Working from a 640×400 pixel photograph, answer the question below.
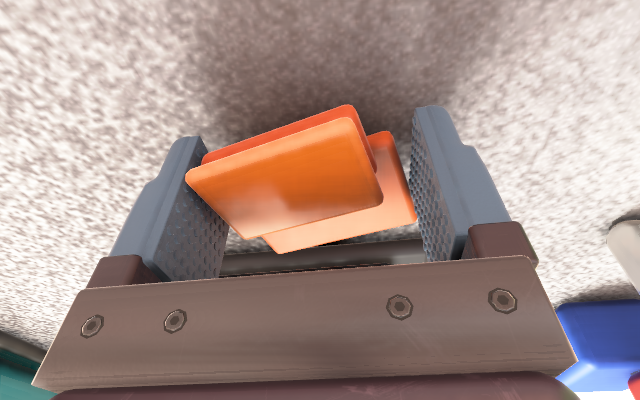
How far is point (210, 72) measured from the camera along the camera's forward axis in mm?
126

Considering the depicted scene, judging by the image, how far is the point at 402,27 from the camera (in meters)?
0.114

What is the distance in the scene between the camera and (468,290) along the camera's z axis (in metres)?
0.061

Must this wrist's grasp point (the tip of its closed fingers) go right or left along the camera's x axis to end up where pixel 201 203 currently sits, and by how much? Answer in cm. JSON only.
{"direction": "left", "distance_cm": 3.8}

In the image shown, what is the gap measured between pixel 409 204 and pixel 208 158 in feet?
0.260

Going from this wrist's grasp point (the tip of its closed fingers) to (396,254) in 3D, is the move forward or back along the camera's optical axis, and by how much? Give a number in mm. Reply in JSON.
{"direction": "forward", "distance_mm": 69}

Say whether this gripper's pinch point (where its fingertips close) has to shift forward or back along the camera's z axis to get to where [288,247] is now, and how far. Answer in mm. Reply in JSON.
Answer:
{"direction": "forward", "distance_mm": 30}

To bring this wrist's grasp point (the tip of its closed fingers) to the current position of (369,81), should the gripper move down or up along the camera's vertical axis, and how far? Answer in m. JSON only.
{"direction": "up", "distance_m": 0.030}

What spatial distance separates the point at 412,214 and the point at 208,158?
8.4cm

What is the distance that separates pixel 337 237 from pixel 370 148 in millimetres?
57

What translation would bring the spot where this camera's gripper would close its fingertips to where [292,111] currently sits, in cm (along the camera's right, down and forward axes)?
(-0.8, -2.1, 0.8)

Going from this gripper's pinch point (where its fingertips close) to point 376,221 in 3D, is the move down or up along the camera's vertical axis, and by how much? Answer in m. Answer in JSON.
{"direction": "down", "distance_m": 0.024}

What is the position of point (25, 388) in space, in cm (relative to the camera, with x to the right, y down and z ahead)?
(-29.5, 18.9, 33.9)

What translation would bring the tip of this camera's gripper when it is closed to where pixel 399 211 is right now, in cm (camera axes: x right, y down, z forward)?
(3.6, 2.0, 1.0)

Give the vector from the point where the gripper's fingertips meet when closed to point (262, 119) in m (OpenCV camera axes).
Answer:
(-0.021, -0.019, 0.011)

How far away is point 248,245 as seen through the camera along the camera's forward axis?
0.212m

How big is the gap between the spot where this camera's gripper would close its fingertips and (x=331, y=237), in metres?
0.041

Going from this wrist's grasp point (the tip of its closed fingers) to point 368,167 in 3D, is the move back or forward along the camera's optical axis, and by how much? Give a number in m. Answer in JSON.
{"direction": "back", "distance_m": 0.031}

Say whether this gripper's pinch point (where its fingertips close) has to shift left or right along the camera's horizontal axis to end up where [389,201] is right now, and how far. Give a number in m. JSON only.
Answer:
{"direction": "right", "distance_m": 0.031}

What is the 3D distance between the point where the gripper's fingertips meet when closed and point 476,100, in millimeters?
70
